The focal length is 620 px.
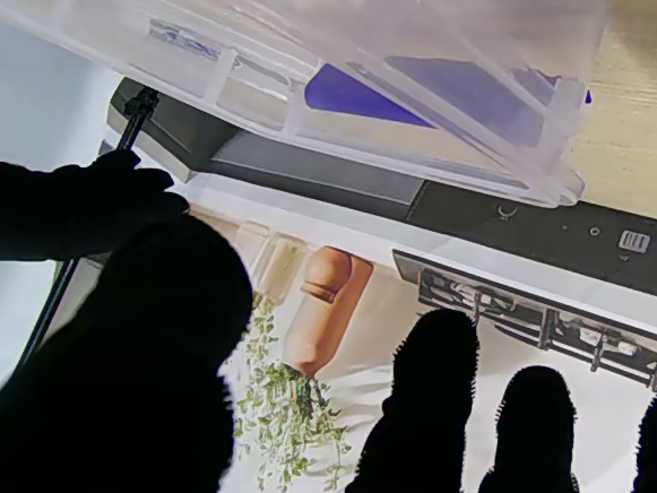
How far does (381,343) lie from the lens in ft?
2.27

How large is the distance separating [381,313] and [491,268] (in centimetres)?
16.4

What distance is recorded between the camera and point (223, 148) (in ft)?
3.26

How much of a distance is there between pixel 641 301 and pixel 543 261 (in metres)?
0.10

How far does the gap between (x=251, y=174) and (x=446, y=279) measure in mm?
379

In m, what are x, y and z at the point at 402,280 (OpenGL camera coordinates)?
(0.087, -0.039, -0.707)

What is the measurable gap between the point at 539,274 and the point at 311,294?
31.2cm

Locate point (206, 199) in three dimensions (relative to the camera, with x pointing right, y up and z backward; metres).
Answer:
(-0.167, 0.067, -0.944)

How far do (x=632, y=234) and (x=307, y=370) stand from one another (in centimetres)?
39.9

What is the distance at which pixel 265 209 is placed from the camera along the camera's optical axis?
84.2 centimetres

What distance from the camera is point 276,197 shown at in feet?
2.74

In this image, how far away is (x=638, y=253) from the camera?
509mm

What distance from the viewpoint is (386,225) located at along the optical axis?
2.278 feet

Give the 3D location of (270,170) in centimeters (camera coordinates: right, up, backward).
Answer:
(-7.2, 10.5, -88.5)

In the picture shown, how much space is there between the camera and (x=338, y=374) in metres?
0.71

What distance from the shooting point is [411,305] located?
0.69 m

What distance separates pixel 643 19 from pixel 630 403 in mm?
401

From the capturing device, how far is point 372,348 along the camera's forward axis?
69.7cm
